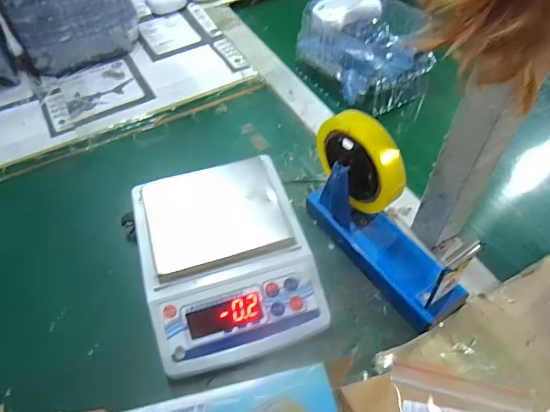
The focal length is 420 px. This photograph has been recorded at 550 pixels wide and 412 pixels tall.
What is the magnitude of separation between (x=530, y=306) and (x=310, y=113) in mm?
391

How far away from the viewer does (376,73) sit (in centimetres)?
65.3

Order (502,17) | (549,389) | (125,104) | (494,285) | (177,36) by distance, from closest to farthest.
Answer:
(502,17), (549,389), (494,285), (125,104), (177,36)

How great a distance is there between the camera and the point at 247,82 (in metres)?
0.711

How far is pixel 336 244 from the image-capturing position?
0.510 m

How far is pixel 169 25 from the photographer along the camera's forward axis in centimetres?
83.1

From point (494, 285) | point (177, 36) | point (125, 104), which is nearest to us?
point (494, 285)

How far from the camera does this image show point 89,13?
2.234 feet

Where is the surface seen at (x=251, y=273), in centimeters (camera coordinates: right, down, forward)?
(-2.4, 6.9, 43.2)

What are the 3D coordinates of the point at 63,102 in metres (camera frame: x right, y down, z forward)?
(-0.349, -0.171, 0.690)

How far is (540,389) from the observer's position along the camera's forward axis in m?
0.403

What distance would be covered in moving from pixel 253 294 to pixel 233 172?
15.1 cm

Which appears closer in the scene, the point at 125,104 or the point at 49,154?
the point at 49,154

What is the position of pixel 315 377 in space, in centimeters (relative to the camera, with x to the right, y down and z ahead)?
(3.0, 12.8, 31.2)

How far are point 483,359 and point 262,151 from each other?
1.251ft

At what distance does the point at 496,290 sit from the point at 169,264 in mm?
357

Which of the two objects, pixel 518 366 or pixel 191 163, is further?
pixel 191 163

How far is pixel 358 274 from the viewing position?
492mm

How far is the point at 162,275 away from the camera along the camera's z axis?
0.419m

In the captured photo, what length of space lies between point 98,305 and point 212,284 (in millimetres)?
146

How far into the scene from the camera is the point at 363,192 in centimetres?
43.8

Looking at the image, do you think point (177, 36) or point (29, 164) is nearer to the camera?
point (29, 164)

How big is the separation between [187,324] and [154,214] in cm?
12.3
